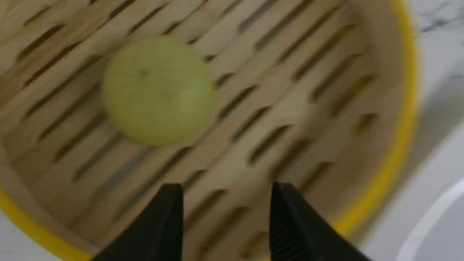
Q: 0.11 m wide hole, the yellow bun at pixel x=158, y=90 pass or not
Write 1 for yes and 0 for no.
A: 1
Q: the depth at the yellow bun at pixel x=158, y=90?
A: 19.5 cm from the camera.
